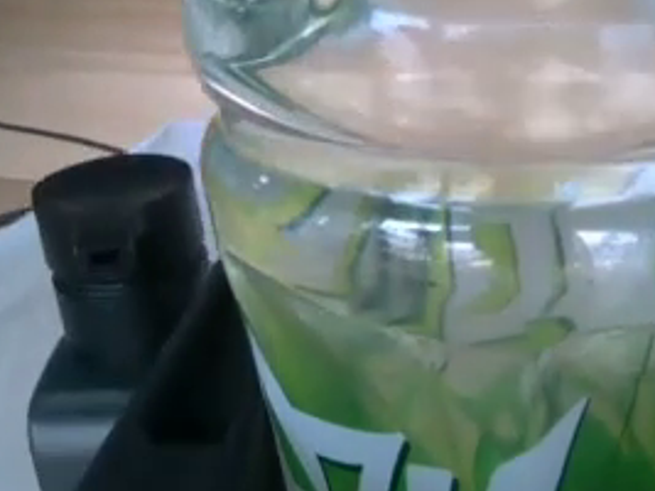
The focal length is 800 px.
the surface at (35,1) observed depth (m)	0.457
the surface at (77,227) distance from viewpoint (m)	0.127
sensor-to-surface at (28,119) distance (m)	0.495
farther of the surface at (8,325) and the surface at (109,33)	surface at (109,33)
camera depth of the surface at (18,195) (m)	0.487
